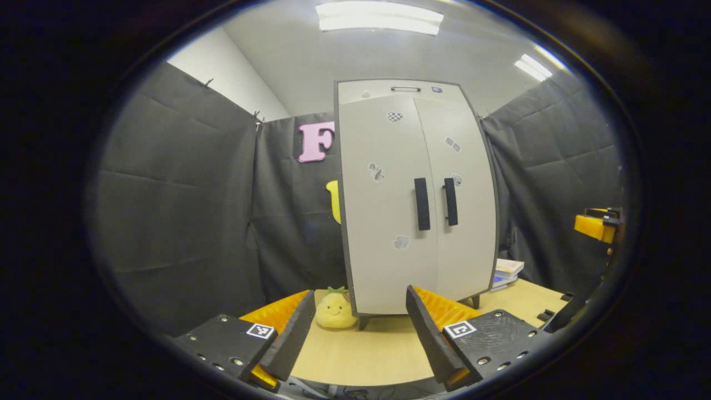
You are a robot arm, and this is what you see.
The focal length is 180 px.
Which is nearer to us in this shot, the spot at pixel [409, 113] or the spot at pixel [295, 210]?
the spot at pixel [409, 113]
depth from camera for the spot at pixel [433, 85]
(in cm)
approx. 55.4 cm
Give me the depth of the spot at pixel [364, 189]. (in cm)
approx. 52.7 cm
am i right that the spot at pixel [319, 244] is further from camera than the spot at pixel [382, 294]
yes
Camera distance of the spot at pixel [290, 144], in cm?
approx. 121.3 cm
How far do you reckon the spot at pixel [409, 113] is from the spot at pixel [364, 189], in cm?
approx. 32.2 cm
